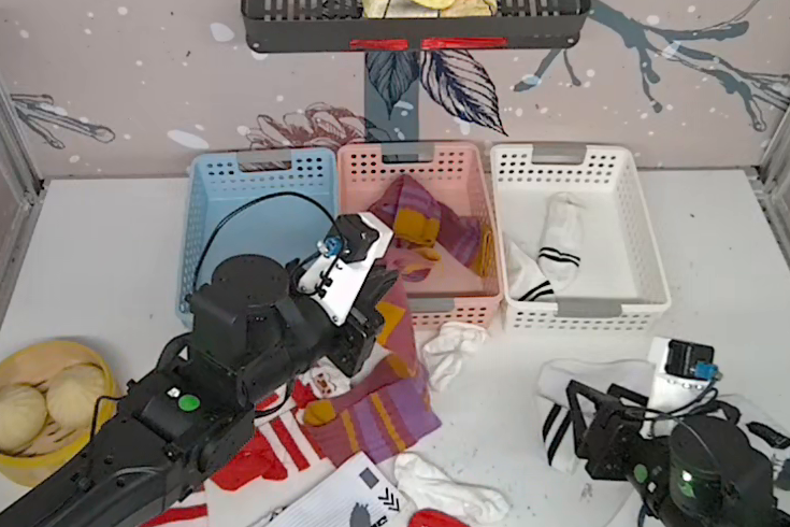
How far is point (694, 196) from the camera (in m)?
1.216
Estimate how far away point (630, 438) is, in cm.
69.2
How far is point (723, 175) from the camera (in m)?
1.225
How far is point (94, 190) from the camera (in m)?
1.247
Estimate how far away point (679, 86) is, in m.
1.181
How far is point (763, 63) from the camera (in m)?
1.156
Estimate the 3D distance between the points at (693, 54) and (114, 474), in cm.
100.3
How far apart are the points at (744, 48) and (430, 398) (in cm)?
69.0
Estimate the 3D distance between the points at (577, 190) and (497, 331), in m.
0.295
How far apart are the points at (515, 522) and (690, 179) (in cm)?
62.8
